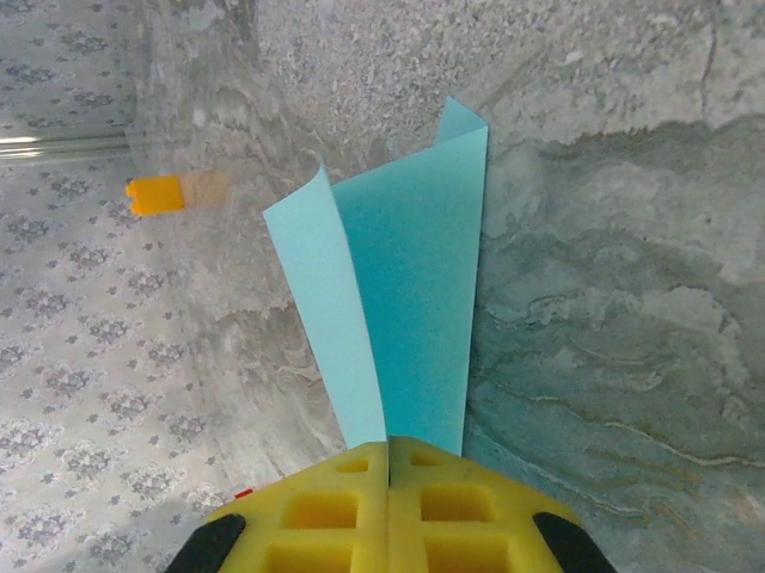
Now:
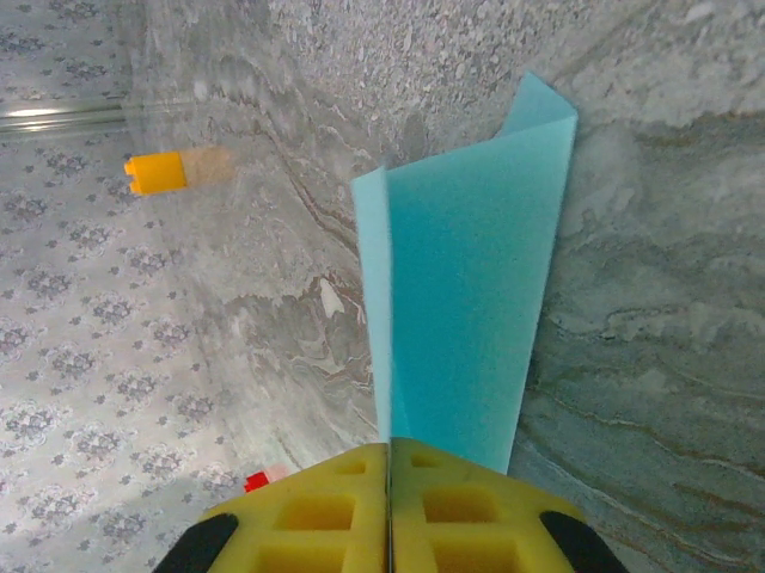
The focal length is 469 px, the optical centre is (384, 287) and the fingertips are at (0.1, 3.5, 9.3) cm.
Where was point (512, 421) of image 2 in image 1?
[461, 408]
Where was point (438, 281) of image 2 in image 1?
[396, 282]
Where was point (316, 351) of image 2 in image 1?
[299, 359]
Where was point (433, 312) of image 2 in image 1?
[393, 310]
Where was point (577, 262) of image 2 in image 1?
[505, 259]
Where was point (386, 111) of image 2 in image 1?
[355, 135]
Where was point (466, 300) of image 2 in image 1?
[416, 297]
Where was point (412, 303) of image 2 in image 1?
[376, 303]
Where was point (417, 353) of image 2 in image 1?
[380, 349]
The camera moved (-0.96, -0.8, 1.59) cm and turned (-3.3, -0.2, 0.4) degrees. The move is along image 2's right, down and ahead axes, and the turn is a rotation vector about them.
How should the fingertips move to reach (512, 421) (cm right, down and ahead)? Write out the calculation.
In image 1: (461, 408)
Lens distortion: small
Corrected for the turn = (461, 408) rotated by (3.3, 0.2, -0.4) degrees = (462, 379)
Shift in x = 462 - 512 = -50 px
Pixels from centre = 462 - 384 = 78 px
Depth = (focal length × move right - pixels from centre × move ahead) / shift = (469 × (-0.96) - 78 × 1.59) / (-50) = (-450.24 - 124.02) / (-50) = -574.26 / (-50) = 11.5 cm
Right of the camera = (x - centre x) × depth / focal length = (512 - 384) × 11.5 / 469 = 3.1 cm
Down from the camera = (y - centre y) × depth / focal length = (421 - 287) × 11.5 / 469 = 3.3 cm
From the fingertips = (right, down, depth) - fingertips = (3.1, 3.3, 11.5) - (0.1, 3.5, 9.3) = (3.0, -0.2, 2.2) cm
Would the fingertips close on that exact spot? no
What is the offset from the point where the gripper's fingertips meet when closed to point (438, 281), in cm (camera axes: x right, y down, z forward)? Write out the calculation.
In image 1: (396, 282)
Lens distortion: small
Corrected for the turn = (396, 282) rotated by (3.3, 0.2, -0.4) degrees = (398, 255)
Shift in x = 398 - 438 = -40 px
Pixels from centre = 398 - 384 = 14 px
Depth = (focal length × move right - pixels from centre × move ahead) / shift = (469 × (-0.96) - 14 × 1.59) / (-40) = (-450.24 - 22.26) / (-40) = -472.5 / (-40) = 11.8 cm
Right of the camera = (x - centre x) × depth / focal length = (438 - 384) × 11.8 / 469 = 1.4 cm
Down from the camera = (y - centre y) × depth / focal length = (281 - 287) × 11.8 / 469 = -0.2 cm
From the fingertips = (right, down, depth) - fingertips = (1.4, -0.2, 11.8) - (0.1, 3.5, 9.3) = (1.3, -3.7, 2.5) cm
Would the fingertips close on that exact spot? no
